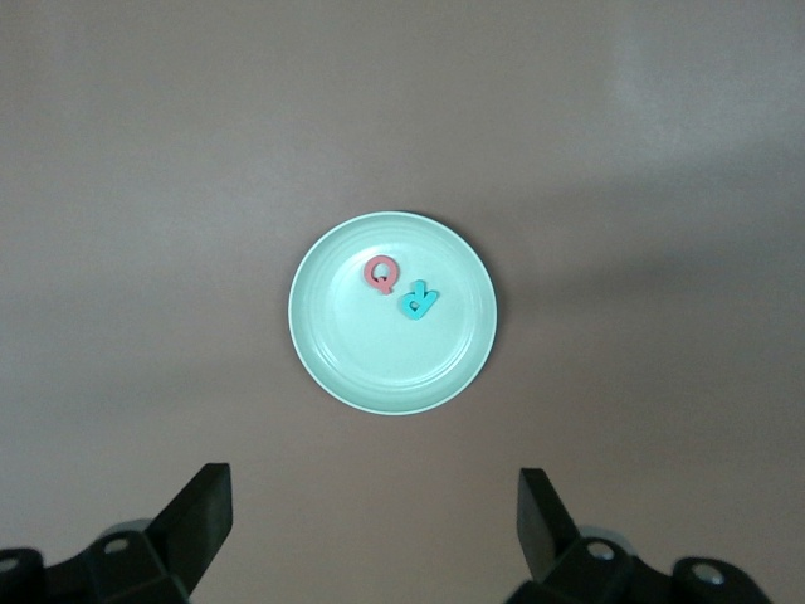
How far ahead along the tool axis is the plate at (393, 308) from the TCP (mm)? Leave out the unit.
326
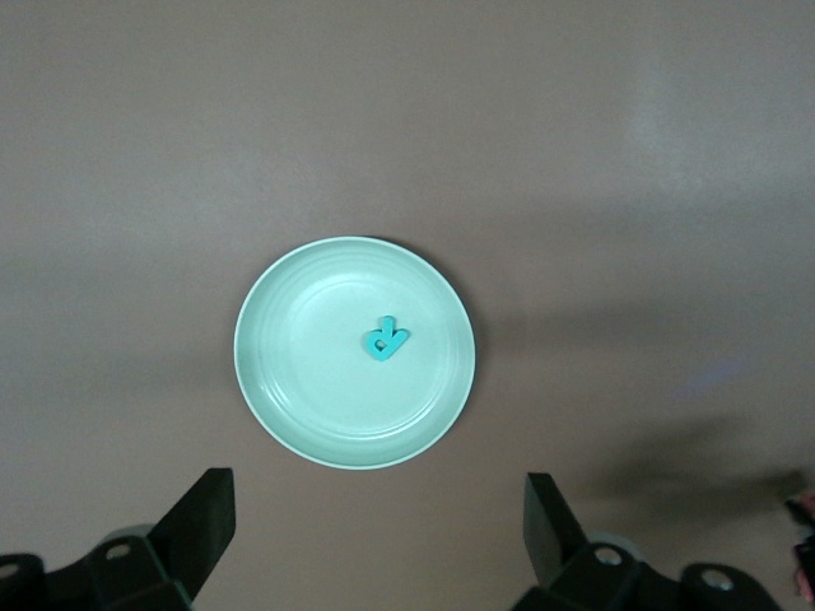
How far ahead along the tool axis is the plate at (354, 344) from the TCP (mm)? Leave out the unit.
263
